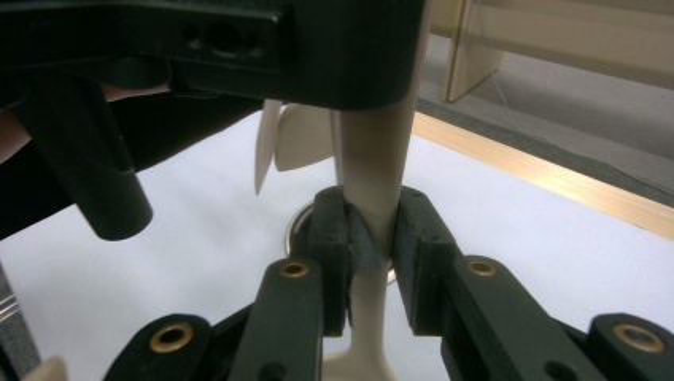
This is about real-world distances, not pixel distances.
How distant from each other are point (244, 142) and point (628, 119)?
202.2cm

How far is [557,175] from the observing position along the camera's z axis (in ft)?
1.538

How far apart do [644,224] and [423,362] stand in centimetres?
32.3

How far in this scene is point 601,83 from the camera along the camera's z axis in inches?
78.42

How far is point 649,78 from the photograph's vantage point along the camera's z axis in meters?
1.286

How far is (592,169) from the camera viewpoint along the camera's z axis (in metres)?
1.463

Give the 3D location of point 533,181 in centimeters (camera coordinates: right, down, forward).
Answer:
(26.3, -1.2, 45.9)

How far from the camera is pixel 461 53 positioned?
1.731 m

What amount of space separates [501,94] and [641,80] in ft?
2.280

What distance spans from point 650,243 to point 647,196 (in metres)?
1.323

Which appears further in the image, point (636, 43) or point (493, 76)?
point (493, 76)

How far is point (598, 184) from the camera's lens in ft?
1.486

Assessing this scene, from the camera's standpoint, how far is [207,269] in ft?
1.173

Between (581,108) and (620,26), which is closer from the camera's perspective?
(620,26)

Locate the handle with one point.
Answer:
(382, 159)

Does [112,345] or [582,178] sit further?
[582,178]

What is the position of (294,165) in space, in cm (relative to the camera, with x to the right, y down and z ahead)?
(-4.2, -2.5, 35.3)

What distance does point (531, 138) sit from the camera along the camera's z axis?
1.643 m
